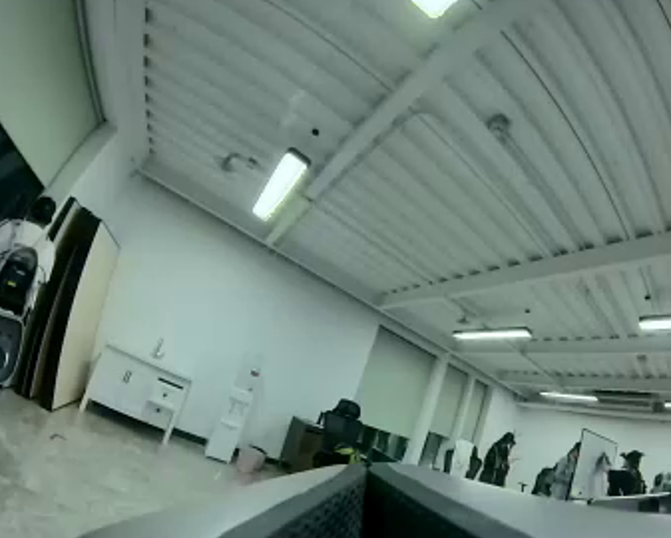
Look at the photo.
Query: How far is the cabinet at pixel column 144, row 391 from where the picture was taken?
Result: around 2.83 metres
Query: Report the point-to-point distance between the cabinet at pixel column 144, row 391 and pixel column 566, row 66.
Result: around 4.35 metres
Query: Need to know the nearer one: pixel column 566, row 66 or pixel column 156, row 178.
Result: pixel column 566, row 66
